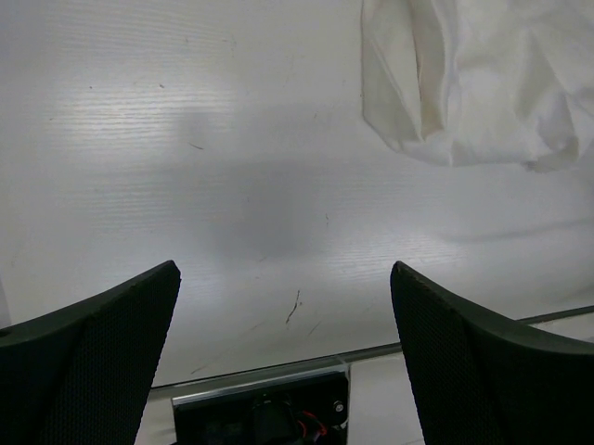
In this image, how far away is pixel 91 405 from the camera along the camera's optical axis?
0.282ft

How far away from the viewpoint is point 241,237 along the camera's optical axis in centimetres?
36.2

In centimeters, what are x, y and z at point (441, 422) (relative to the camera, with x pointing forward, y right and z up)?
(9.5, 3.8, -5.2)

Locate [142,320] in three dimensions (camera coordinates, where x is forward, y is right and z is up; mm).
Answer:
(113, -48, -29)

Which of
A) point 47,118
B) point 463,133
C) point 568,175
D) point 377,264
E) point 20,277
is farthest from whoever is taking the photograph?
point 568,175

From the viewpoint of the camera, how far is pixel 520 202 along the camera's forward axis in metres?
0.446

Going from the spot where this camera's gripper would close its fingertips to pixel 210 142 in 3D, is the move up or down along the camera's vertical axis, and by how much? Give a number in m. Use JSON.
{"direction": "up", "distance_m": 0.093}

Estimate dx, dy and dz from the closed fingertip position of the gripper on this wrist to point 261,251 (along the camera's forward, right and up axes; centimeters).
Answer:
(22.1, -3.0, -0.9)

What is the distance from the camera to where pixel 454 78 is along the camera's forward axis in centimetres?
37.8

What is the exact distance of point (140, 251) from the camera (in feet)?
1.111

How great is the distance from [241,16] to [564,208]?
0.454 metres

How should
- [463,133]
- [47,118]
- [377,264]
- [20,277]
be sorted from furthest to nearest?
[377,264] > [463,133] > [20,277] > [47,118]

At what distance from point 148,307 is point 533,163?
462mm

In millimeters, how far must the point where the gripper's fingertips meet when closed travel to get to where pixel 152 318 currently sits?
53

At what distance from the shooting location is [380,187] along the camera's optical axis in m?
0.388

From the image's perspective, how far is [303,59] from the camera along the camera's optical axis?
334mm

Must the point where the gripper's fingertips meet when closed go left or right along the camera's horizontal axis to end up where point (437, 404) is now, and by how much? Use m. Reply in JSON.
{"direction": "right", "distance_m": 0.044}

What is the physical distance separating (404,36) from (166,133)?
0.245 meters

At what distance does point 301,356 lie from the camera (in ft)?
1.367

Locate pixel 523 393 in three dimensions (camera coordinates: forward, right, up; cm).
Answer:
(6.0, 3.8, -2.8)

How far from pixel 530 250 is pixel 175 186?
0.443 m

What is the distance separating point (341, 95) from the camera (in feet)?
1.155

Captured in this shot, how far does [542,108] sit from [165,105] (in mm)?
367

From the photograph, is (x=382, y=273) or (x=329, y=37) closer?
(x=329, y=37)

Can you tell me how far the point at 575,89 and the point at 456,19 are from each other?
0.179 meters

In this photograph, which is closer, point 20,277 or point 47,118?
point 47,118

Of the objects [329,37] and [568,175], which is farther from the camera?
[568,175]
